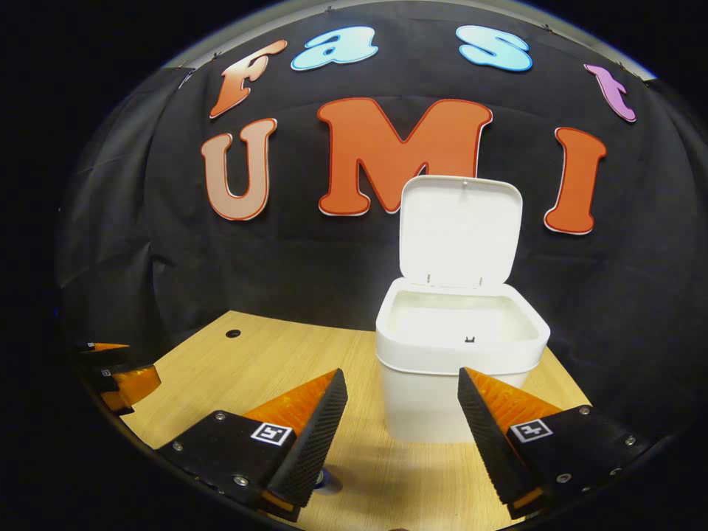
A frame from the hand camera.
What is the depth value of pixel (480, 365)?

7.0 in

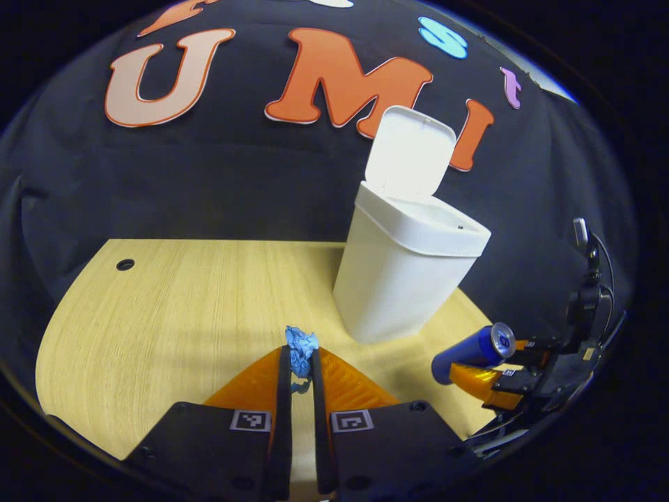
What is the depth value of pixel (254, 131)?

14.7 in

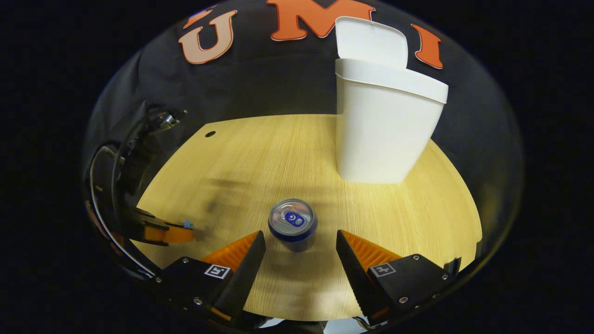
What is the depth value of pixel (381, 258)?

3.2 in

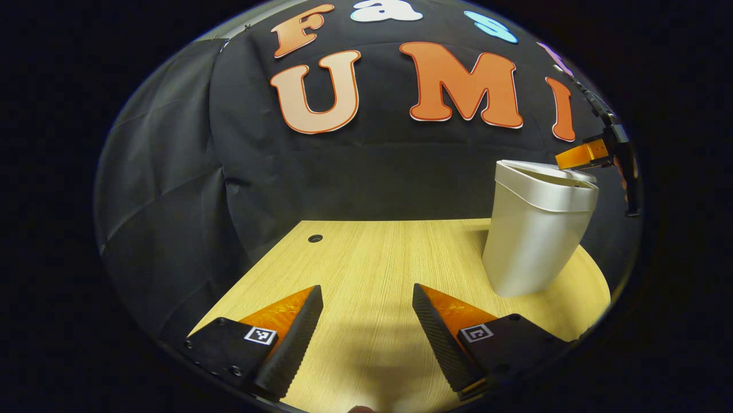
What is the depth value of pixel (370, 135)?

18.3 in

